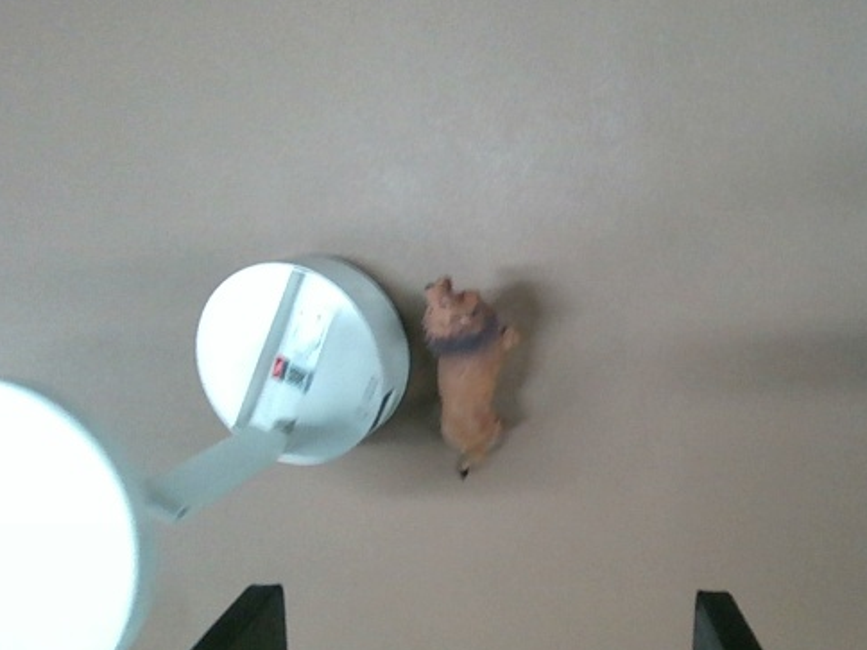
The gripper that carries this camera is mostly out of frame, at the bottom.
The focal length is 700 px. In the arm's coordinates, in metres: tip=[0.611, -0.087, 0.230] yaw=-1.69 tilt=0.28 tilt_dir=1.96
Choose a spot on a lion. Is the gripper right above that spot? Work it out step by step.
Lion: at (464, 371)
Where the gripper would land: (618, 387)
Error right in the image ≈ -0.066 m
Error up in the image ≈ 0.021 m
Image right, in the arm's axes = (cos(yaw), sin(yaw)) = (cos(-1.69), sin(-1.69)) = (-0.119, -0.993)
Image up, in the arm's axes = (-sin(yaw), cos(yaw)) = (0.993, -0.119)
Move = error right * image right + error up * image up = -0.066 * (-0.119, -0.993) + 0.021 * (0.993, -0.119) = (0.029, 0.063) m
Target = tip + move = (0.611, -0.087) + (0.029, 0.063) = (0.640, -0.024) m
Length of the move = sqrt(0.029^2 + 0.063^2) = 0.069 m
Lined up (within 0.02 m)? 0.069 >= 0.02, so no
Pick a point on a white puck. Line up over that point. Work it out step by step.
White puck: at (305, 360)
Where the gripper would land: (618, 387)
Error right in the image ≈ -0.178 m
Error up in the image ≈ 0.015 m
Image right, in the arm's axes = (cos(yaw), sin(yaw)) = (cos(-1.69), sin(-1.69)) = (-0.119, -0.993)
Image up, in the arm's axes = (-sin(yaw), cos(yaw)) = (0.993, -0.119)
Move = error right * image right + error up * image up = -0.178 * (-0.119, -0.993) + 0.015 * (0.993, -0.119) = (0.036, 0.175) m
Target = tip + move = (0.611, -0.087) + (0.036, 0.175) = (0.647, 0.088) m
Length of the move = sqrt(0.036^2 + 0.175^2) = 0.179 m
Lined up already (within 0.02 m)? 0.179 >= 0.02, so no
